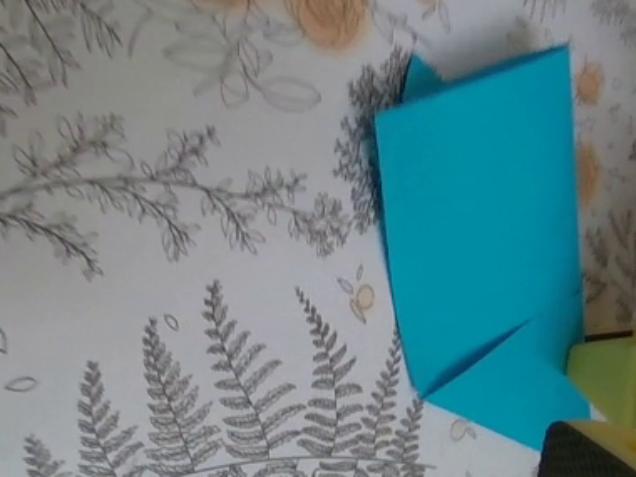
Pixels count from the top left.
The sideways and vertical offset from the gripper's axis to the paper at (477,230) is 8.0 centimetres to the right and 3.2 centimetres down.
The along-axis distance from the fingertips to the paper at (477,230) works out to 13.2 centimetres.
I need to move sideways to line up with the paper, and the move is 8.0 centimetres to the right.
